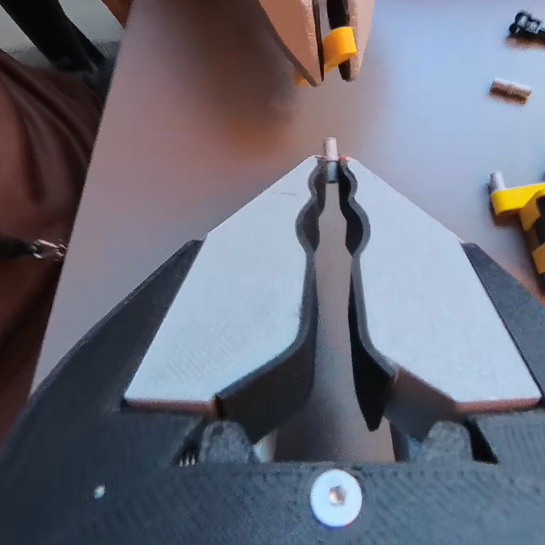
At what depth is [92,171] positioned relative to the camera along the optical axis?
0.205 metres

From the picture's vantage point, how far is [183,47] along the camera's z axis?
0.209 metres

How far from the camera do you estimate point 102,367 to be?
77 millimetres

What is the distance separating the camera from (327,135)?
177 millimetres

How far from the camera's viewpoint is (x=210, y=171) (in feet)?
0.620

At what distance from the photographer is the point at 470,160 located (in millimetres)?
158

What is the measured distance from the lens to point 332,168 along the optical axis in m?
0.137

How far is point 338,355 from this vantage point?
15.8 centimetres

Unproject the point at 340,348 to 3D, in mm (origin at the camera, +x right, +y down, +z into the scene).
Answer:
(26, 25, 158)

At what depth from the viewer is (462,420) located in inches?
2.52
